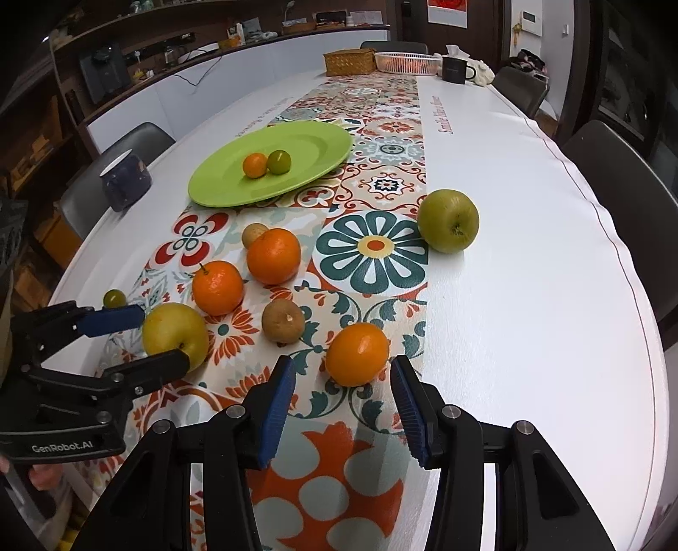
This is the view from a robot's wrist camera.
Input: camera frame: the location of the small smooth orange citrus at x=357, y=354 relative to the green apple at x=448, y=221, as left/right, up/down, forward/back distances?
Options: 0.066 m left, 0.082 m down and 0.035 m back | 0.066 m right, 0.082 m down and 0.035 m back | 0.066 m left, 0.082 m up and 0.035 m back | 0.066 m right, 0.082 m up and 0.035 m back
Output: 0.066 m left, 0.082 m down and 0.035 m back
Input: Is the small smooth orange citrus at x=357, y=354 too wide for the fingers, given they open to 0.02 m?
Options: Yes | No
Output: Yes
